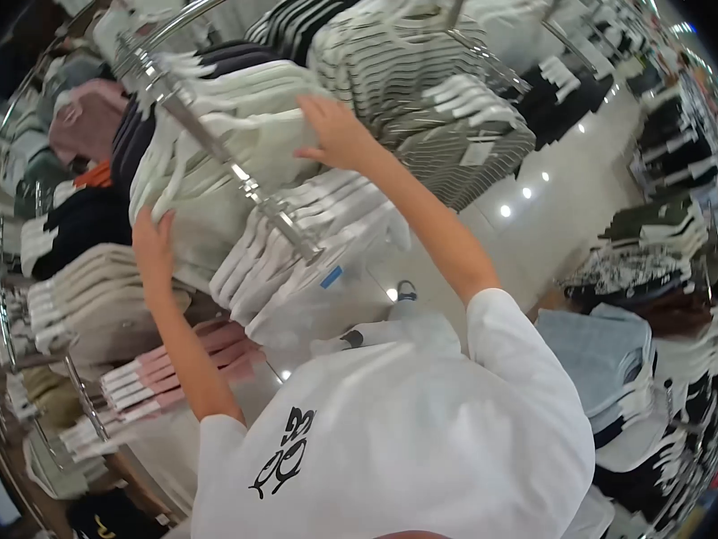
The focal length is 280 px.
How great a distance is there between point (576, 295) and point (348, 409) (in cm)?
136.7

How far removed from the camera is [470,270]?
1.289 feet

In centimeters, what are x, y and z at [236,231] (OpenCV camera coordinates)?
(-27.7, -8.9, 58.3)

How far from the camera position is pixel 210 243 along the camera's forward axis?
54.7cm

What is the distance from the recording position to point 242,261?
51.8cm

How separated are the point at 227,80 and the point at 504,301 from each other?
540mm

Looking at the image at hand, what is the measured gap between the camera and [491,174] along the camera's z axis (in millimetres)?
861

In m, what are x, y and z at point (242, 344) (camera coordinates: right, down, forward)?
(-0.368, 0.236, 0.803)

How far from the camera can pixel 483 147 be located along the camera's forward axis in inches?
25.87

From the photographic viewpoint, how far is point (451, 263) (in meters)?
0.398

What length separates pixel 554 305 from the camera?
4.180ft

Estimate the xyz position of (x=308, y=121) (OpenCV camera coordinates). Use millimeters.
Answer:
(-81, -241, 399)

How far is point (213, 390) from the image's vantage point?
365 millimetres

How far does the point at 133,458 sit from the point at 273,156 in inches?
102.15

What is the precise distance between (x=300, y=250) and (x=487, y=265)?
0.885 ft

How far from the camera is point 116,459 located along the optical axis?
1.377 m

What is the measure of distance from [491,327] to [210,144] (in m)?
0.422
